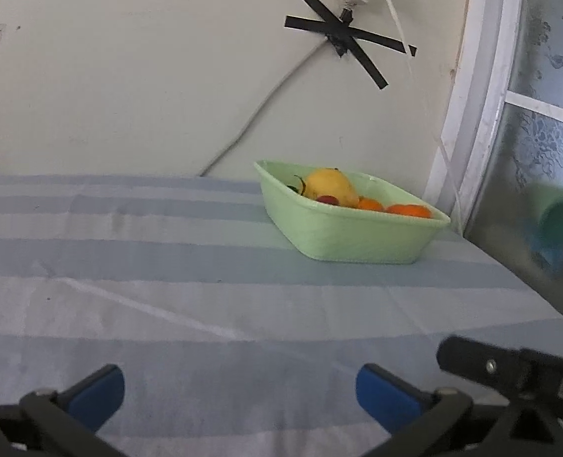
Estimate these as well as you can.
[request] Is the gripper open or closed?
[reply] The gripper is open.
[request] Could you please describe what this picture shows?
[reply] The picture shows a pale green container holding yellow and orange fruit on a striped cloth, with a wall and a window behind it and parts of a gripper in the foreground.
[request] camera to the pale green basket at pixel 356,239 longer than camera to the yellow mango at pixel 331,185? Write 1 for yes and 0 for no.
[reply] 0
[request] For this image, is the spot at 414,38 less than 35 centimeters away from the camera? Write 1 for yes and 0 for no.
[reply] 0
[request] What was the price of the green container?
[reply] The photo cannot reveal its price.
